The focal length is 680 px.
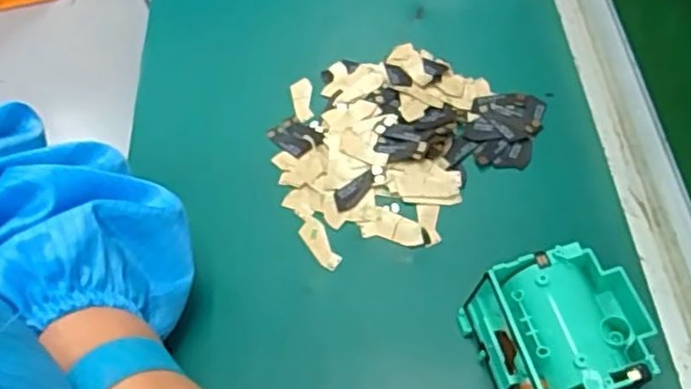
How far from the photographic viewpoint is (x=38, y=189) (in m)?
0.317

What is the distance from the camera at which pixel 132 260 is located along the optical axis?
1.135 feet

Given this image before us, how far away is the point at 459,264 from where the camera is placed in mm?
375

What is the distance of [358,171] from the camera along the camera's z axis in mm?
416

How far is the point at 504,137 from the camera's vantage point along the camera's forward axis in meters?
0.416

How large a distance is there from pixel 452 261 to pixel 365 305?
0.054 m

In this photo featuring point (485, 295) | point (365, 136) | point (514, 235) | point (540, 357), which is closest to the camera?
point (540, 357)

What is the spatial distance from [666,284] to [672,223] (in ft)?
0.124

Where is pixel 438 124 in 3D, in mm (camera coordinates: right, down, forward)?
(58, -44, 422)

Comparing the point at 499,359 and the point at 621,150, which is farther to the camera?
the point at 621,150

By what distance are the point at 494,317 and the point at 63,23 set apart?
216.5 cm

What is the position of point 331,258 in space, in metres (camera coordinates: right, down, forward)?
(-0.008, 0.037, 0.393)

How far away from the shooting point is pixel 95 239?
32.1cm

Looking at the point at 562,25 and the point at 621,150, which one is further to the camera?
the point at 562,25

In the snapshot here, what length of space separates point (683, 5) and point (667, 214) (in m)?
0.187

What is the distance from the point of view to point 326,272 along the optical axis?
15.34 inches

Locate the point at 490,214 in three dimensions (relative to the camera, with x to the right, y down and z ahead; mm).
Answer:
(85, 12, 391)

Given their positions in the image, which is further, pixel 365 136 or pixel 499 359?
pixel 365 136

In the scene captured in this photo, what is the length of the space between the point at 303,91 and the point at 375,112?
56 mm

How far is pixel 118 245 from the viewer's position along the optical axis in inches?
13.40

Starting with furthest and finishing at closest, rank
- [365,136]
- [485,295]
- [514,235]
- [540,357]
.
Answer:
1. [365,136]
2. [514,235]
3. [485,295]
4. [540,357]

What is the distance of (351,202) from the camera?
0.408 m

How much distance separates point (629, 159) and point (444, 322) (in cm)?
15.2
